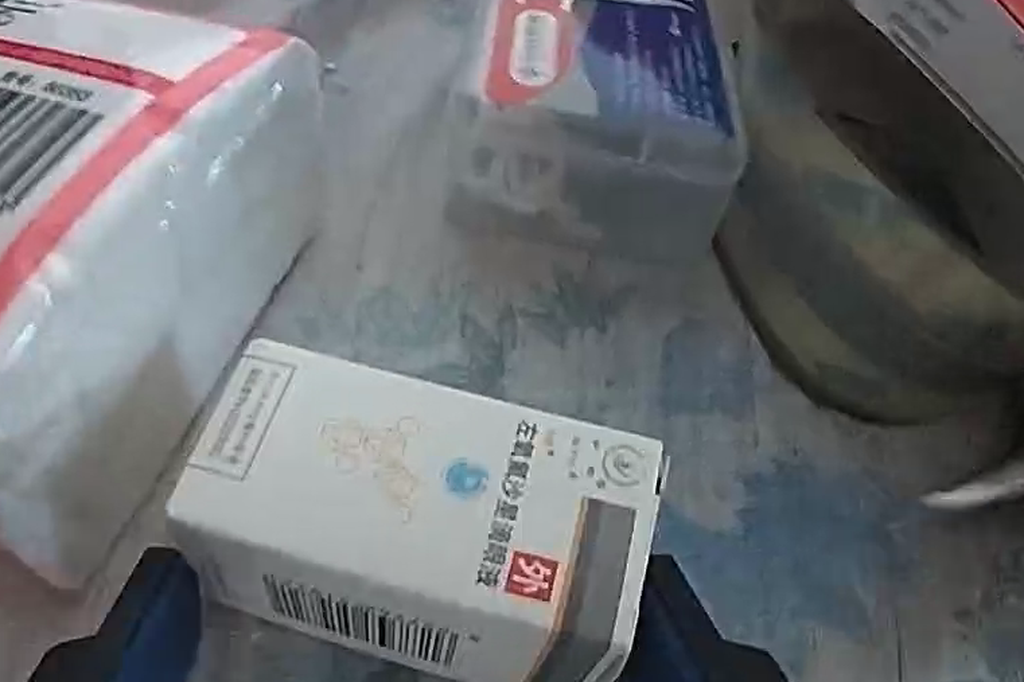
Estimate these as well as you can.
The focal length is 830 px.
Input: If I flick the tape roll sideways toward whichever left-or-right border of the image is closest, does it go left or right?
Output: Right
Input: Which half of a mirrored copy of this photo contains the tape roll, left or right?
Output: Left
